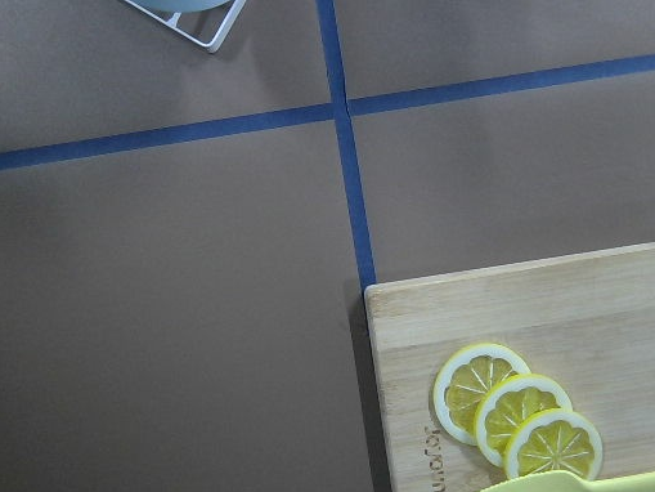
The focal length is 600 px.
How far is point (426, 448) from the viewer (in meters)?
0.359

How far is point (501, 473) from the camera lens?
359 millimetres

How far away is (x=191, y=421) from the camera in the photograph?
37.0 centimetres

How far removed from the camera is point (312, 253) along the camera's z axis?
365 mm

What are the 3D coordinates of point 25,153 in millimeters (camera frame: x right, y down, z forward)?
(-180, -55, 362)

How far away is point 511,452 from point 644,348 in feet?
0.334

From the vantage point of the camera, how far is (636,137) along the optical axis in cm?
36.2

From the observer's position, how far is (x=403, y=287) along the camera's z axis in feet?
1.164

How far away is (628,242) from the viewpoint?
365 mm

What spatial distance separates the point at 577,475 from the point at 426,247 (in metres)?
0.162

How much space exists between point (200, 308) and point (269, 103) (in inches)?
5.15

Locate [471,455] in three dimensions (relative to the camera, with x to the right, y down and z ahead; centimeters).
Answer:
(8.6, 12.5, 35.8)

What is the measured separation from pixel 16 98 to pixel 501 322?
12.53 inches

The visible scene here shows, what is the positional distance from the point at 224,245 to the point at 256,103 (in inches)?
3.45

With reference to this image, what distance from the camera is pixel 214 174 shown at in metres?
0.363

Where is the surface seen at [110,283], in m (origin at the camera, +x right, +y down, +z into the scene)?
(-0.131, 0.023, 0.366)

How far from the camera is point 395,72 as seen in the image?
0.360m

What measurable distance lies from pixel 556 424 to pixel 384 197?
0.168 meters
